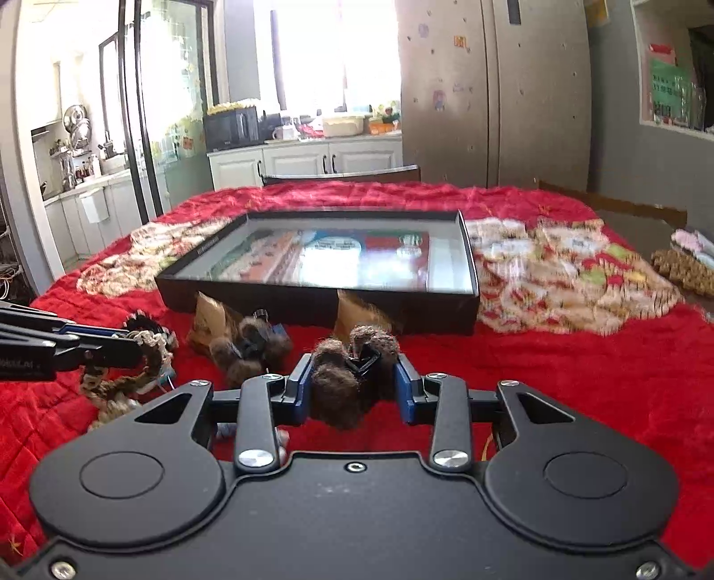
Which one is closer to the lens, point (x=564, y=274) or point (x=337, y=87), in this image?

Point (x=564, y=274) is closer.

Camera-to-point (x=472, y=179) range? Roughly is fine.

Maybe 5 feet.

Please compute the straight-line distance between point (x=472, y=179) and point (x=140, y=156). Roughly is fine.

Just about 6 feet.

